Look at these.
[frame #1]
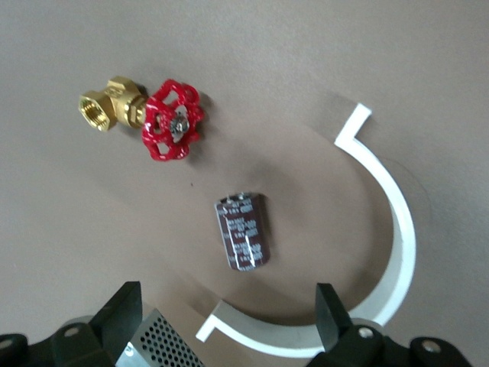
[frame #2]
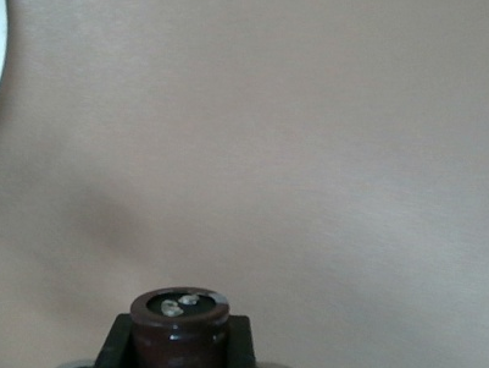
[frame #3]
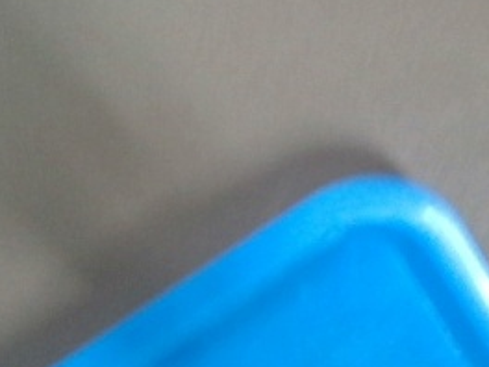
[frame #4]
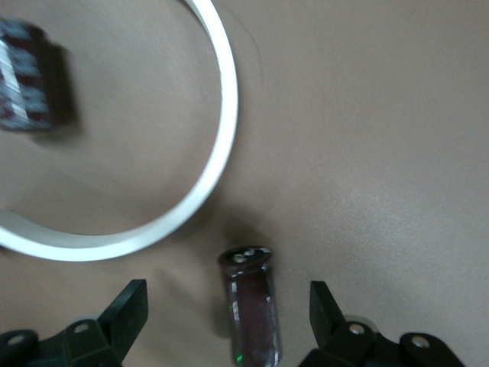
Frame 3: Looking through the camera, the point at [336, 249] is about 10.1 inches away.
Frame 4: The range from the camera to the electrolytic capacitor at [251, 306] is 6.3 inches.
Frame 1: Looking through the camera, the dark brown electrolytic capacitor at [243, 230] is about 7.5 inches away.
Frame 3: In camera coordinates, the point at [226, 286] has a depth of 9.1 inches.
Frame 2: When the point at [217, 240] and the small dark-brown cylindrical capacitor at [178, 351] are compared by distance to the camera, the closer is the small dark-brown cylindrical capacitor at [178, 351].
